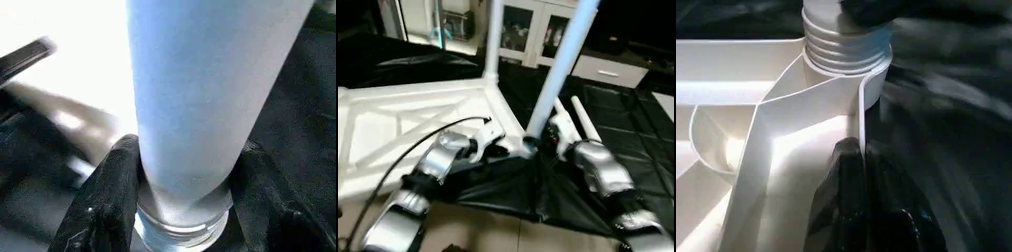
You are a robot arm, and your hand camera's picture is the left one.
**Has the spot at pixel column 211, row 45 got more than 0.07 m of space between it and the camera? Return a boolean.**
false

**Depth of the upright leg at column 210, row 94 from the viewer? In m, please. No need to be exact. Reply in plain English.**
In this image, the depth of the upright leg at column 210, row 94 is roughly 0.05 m.

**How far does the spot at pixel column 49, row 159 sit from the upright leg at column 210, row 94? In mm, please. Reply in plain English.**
Measured point to point, the upright leg at column 210, row 94 and the spot at pixel column 49, row 159 are 152 mm apart.

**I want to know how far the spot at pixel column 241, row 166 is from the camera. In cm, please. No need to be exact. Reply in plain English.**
Relative to the camera, the spot at pixel column 241, row 166 sits at a depth of 8 cm.

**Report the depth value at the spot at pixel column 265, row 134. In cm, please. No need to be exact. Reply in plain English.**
The spot at pixel column 265, row 134 lies at roughly 20 cm from the camera.

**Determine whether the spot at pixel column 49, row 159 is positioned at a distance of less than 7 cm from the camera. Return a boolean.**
false

